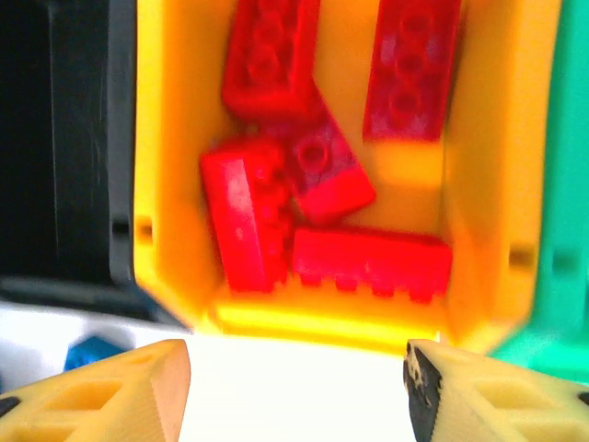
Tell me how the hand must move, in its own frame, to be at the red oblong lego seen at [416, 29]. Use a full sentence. My fingers reach the red oblong lego seen at [416, 29] once I move 5.0 cm to the right, 7.8 cm up and 10.0 cm forward.
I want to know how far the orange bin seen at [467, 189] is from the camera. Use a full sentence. The distance from the camera to the orange bin seen at [467, 189] is 13.0 cm.
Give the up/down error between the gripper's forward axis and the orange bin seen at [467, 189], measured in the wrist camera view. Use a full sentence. Looking through the wrist camera, the vertical separation between the gripper's forward line and the orange bin seen at [467, 189] is 2.6 cm up.
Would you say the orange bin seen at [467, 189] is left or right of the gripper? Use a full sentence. Compared with the jaws, the orange bin seen at [467, 189] is off to the right.
